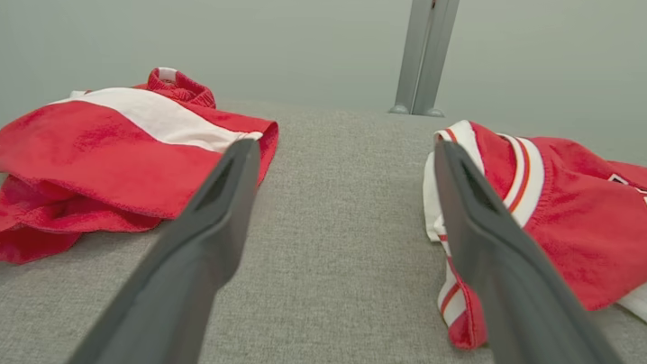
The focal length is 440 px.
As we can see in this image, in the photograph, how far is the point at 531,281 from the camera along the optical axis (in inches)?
2.74

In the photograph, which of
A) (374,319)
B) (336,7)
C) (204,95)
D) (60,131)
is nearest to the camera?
(374,319)

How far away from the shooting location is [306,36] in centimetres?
71.8

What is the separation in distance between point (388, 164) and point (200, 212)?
29.6 centimetres

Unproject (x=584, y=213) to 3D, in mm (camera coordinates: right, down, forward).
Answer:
(153, 19, 258)

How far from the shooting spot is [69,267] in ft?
0.86

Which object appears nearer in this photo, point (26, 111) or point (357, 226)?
point (357, 226)

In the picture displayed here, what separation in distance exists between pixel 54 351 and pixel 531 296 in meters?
0.23

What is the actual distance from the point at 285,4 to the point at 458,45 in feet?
0.97

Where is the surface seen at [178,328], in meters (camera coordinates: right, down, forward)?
(-0.022, 0.022, 0.070)

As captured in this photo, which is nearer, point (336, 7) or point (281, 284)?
point (281, 284)

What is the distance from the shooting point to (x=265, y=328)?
0.24 metres

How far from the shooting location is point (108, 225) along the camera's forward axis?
0.27 m

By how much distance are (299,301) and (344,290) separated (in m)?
0.03

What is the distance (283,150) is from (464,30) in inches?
18.73

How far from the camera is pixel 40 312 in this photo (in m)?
0.24

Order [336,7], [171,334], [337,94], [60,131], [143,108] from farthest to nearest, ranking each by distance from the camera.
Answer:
[337,94] > [336,7] > [143,108] > [60,131] > [171,334]

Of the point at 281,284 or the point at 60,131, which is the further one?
the point at 60,131

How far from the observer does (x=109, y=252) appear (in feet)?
0.89

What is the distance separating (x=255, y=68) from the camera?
2.472ft

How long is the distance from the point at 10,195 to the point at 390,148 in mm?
286

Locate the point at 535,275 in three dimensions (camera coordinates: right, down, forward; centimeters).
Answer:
(3.3, 1.5, 7.0)

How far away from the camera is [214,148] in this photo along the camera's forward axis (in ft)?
1.16
